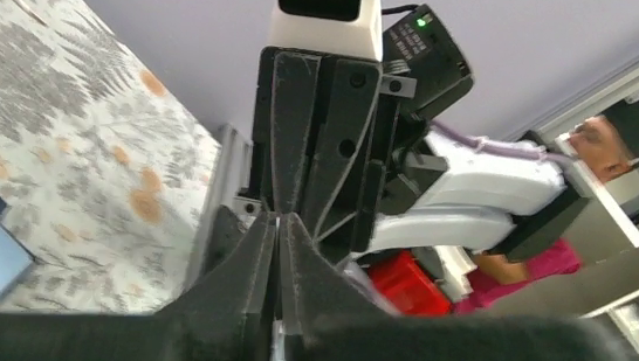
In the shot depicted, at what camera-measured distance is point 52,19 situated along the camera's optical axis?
1.618ft

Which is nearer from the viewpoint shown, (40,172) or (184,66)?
(40,172)

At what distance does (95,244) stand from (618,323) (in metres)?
4.536

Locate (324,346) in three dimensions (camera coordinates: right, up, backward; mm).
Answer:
(0, -13, -39)

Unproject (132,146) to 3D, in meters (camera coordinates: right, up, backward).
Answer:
(-0.188, 0.034, -0.491)

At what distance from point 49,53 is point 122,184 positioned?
14.9 centimetres

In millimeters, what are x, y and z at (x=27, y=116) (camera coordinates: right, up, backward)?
(-233, 51, -383)

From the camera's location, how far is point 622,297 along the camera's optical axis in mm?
4220

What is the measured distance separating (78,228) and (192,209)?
0.545 ft

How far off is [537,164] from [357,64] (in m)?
0.328

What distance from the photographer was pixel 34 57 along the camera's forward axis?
43.3cm

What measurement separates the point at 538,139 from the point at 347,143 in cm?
49.4

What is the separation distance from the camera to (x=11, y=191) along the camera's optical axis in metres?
0.329

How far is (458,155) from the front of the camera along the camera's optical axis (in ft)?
1.410

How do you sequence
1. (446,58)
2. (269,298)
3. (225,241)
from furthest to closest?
1. (225,241)
2. (446,58)
3. (269,298)

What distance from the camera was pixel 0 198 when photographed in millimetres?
295

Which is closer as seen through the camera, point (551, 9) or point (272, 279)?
point (272, 279)

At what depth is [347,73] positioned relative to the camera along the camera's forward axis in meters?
0.235

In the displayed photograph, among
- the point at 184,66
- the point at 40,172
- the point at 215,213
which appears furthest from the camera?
the point at 184,66

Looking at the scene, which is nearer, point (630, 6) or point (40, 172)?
point (40, 172)

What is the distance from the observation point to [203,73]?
69.3 centimetres

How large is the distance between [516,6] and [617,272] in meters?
4.464

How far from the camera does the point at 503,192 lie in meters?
0.475
